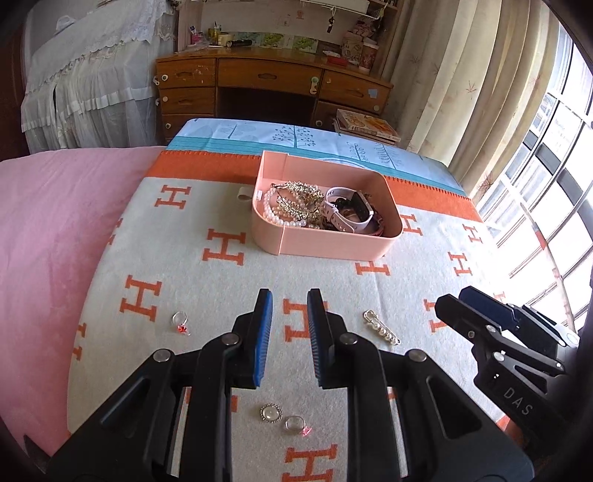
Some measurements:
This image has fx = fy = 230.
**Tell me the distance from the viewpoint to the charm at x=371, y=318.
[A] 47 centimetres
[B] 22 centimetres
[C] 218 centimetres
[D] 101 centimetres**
[B] 22 centimetres

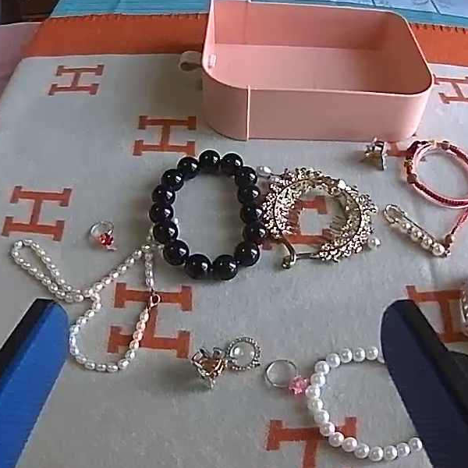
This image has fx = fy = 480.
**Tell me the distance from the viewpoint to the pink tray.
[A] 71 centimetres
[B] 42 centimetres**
[B] 42 centimetres

